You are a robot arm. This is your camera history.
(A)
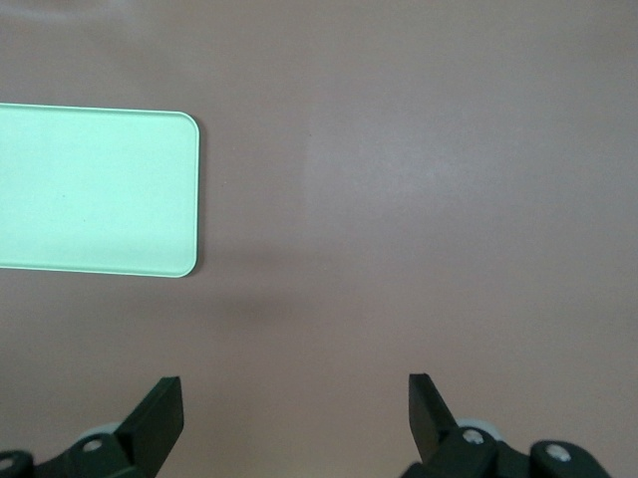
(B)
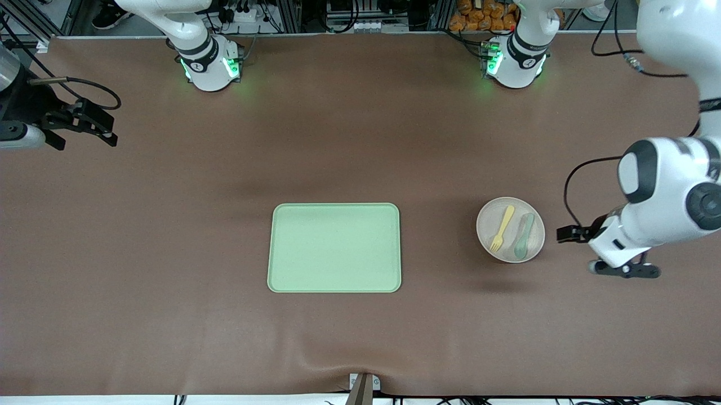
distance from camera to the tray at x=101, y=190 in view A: 0.628 metres
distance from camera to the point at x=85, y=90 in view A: 0.614 metres
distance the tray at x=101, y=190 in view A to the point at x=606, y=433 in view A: 0.944 metres
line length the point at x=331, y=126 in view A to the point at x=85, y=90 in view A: 0.400 metres
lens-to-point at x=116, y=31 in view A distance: 0.603 metres
